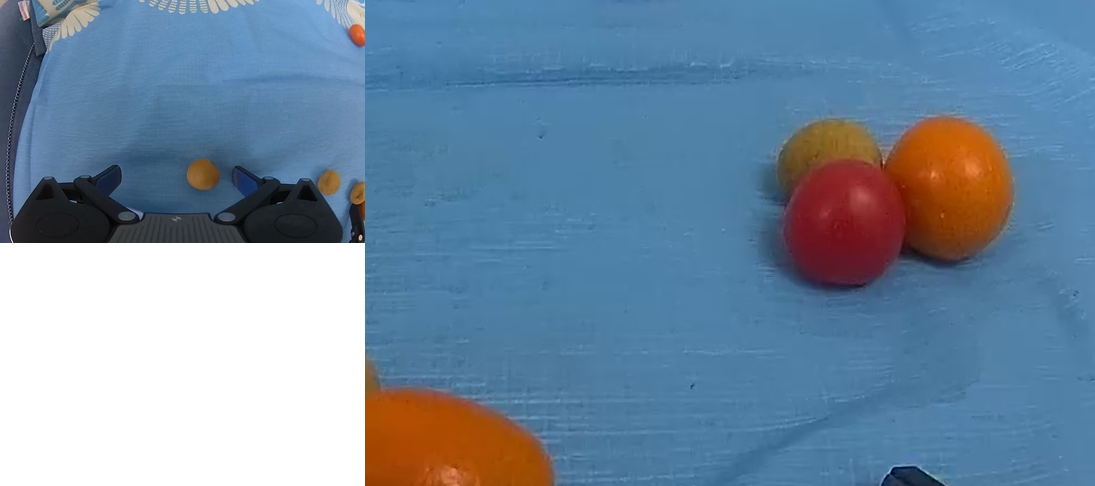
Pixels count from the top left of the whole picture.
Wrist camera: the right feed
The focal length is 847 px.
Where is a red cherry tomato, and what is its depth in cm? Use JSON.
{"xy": [842, 223], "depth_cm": 19.5}
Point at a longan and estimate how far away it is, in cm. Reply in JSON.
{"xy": [824, 150], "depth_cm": 21.6}
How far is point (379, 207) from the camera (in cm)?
21.1
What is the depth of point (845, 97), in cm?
25.9
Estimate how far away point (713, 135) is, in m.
0.242
